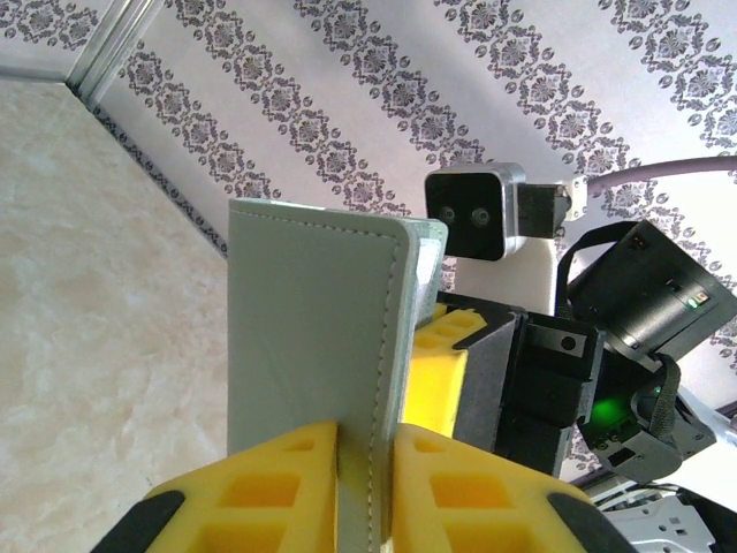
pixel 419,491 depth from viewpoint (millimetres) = 65
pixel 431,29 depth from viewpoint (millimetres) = 583
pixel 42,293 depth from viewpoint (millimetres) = 423
